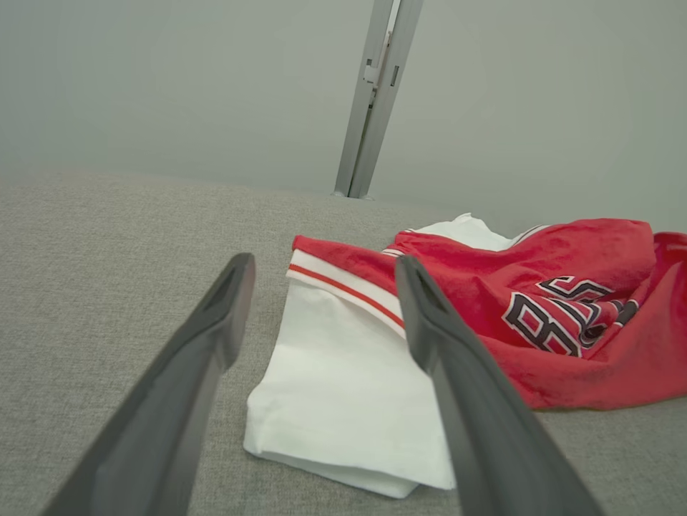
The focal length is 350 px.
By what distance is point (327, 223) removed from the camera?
1.169 ft

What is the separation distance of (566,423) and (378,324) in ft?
0.432

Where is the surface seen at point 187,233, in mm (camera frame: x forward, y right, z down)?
(291, -135, -21)

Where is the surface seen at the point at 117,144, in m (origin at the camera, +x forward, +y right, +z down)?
(0.615, -0.427, -0.216)

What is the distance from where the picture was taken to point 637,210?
90.1 centimetres

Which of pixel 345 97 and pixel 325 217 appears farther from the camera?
pixel 345 97

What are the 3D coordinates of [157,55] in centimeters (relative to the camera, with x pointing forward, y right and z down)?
(54.4, -31.2, -34.1)

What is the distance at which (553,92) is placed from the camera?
0.694m

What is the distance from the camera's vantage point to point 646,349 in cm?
26.3

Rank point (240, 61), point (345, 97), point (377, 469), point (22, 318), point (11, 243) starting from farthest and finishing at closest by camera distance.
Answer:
point (345, 97) > point (240, 61) > point (11, 243) > point (22, 318) > point (377, 469)

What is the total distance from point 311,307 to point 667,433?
249 mm

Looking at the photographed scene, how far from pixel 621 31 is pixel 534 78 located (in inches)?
6.68

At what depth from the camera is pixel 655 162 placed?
82.5cm

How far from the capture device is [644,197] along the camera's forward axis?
88.2cm

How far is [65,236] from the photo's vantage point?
0.256 m

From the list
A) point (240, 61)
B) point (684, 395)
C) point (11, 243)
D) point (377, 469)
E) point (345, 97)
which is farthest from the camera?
point (345, 97)

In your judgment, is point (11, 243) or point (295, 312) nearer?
point (295, 312)

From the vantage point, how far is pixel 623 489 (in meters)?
0.202

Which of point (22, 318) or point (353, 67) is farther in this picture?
point (353, 67)

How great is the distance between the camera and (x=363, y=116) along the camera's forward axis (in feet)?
2.184

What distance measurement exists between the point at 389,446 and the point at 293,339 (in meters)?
0.081

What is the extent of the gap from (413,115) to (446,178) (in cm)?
16.4

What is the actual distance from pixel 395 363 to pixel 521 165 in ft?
2.366
